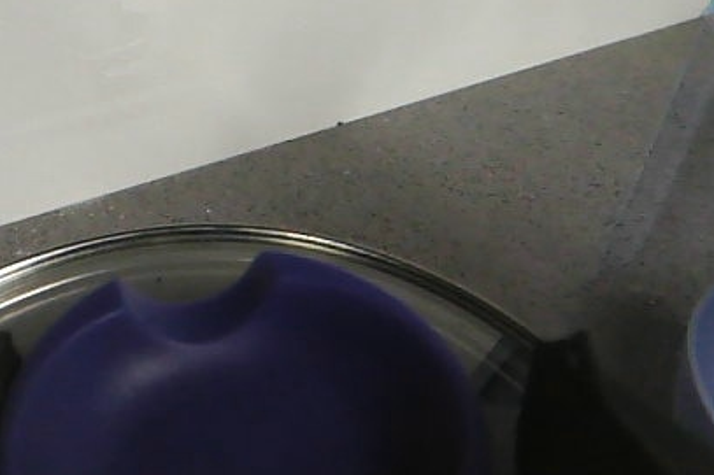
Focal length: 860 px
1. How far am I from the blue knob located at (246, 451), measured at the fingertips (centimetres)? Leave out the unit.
1.3
